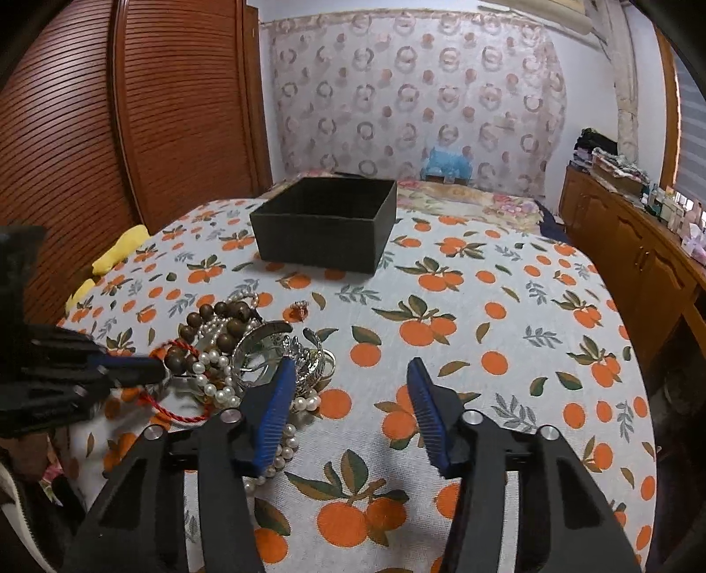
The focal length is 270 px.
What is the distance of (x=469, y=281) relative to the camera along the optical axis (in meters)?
0.24

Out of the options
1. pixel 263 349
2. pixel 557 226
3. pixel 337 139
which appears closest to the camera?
pixel 263 349

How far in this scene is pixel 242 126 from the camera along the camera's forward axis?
43.04 inches

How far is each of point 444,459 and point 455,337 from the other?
14.1 cm

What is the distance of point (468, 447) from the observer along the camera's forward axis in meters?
0.07

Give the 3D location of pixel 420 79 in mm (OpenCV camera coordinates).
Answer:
(502, -1595, 1464)

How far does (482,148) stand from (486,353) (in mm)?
2071

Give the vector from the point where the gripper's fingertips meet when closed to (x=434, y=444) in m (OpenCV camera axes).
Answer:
(0.025, 0.010, -0.056)

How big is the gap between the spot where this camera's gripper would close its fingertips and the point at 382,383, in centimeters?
4.8

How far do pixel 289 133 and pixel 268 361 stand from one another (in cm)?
237.2

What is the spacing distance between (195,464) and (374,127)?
7.299 feet

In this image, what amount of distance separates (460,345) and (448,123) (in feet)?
6.79

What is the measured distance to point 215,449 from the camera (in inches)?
2.41

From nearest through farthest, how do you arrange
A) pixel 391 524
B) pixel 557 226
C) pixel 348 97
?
1. pixel 391 524
2. pixel 557 226
3. pixel 348 97

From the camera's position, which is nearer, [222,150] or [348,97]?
[222,150]

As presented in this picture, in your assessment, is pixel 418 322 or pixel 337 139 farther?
pixel 337 139

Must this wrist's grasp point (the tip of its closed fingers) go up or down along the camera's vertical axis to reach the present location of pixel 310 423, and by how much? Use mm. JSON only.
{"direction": "down", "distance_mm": 39}

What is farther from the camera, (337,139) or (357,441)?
(337,139)

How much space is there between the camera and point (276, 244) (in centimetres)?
26.6

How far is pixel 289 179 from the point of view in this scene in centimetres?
142.0

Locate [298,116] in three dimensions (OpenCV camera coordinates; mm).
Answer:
(-443, -1512, 1874)

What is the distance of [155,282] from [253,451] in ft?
1.00

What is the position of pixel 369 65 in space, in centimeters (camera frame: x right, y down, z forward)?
(13.4, -173.4, 147.8)

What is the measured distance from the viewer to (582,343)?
0.564ft

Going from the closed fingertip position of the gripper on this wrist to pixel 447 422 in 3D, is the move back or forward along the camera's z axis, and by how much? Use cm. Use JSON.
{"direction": "back", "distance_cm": 5.4}

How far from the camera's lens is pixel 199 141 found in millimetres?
874

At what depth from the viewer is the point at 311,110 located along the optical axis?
1816mm
